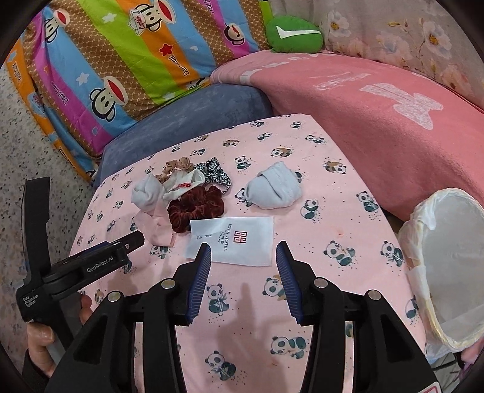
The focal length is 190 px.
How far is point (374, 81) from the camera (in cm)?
37.4
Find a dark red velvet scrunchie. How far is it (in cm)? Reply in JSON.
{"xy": [199, 203], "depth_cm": 27.2}
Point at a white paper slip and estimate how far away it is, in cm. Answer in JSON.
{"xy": [237, 240], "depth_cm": 22.2}
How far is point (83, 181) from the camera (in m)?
0.64
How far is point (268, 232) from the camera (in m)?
0.23
